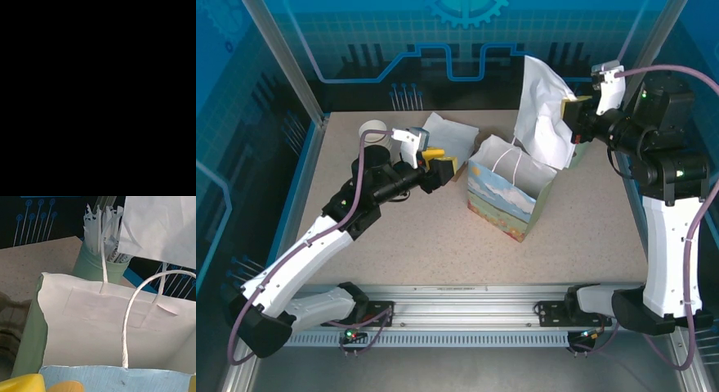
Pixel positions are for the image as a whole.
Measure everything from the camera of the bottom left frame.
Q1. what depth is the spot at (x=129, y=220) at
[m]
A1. about 0.258 meters

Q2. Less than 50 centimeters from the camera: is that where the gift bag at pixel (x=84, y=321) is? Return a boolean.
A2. true

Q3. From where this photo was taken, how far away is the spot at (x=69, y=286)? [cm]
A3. about 29.3 centimeters

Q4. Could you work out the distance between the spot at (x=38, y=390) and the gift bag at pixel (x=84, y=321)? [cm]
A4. about 24.5 centimeters

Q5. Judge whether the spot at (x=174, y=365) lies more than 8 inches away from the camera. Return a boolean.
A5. true

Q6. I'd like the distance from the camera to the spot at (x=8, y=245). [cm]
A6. about 74.6 centimeters

